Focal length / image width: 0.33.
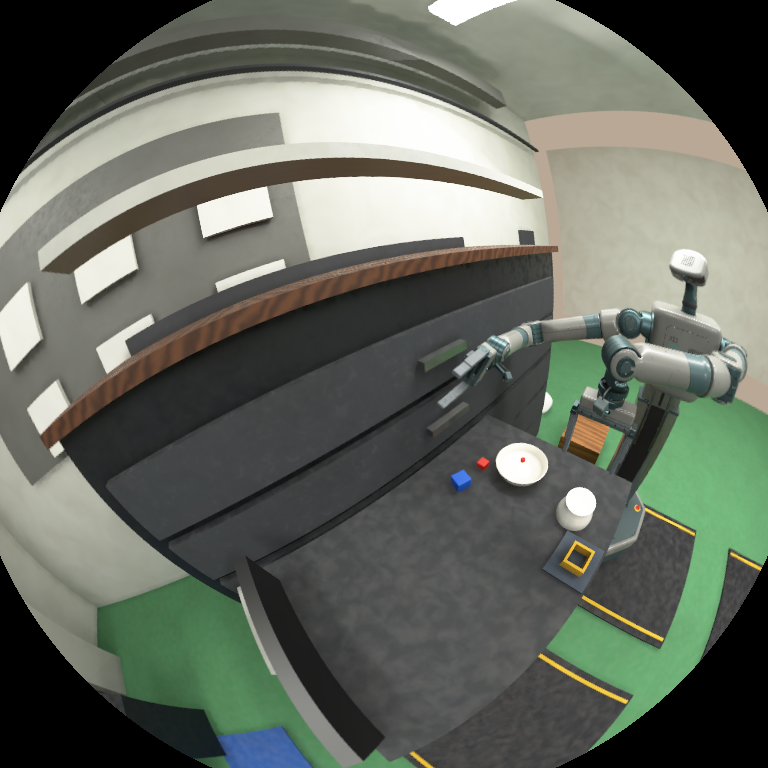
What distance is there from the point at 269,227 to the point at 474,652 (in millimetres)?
1709

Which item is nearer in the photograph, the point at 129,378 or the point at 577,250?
the point at 129,378

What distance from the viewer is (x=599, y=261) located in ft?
10.531

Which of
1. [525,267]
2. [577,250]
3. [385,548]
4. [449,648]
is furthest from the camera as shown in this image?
[577,250]

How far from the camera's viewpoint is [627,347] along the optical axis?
0.936ft

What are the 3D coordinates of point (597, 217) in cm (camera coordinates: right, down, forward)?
(397.7, -310.1, 277.6)

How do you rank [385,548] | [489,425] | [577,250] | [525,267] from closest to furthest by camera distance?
[385,548] → [489,425] → [525,267] → [577,250]

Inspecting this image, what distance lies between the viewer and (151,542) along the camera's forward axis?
406 mm

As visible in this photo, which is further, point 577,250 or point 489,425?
point 577,250

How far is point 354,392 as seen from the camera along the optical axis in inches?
25.72

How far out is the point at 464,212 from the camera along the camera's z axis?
1.693 meters

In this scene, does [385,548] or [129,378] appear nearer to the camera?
[129,378]

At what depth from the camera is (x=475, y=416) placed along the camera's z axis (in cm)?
111.0

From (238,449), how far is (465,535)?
63.5 centimetres

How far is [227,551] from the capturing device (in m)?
0.544

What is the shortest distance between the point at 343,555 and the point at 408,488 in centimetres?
30.8

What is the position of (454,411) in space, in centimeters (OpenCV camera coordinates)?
(26.2, 10.2, 91.3)

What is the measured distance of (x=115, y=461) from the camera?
13.07 inches

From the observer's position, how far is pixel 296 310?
0.525 meters

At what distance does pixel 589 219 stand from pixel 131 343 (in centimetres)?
619.7

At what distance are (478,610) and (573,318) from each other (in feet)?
3.281

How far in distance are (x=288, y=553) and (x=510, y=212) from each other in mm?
3244

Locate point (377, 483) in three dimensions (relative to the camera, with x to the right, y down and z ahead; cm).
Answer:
(-2.2, 33.8, 81.7)
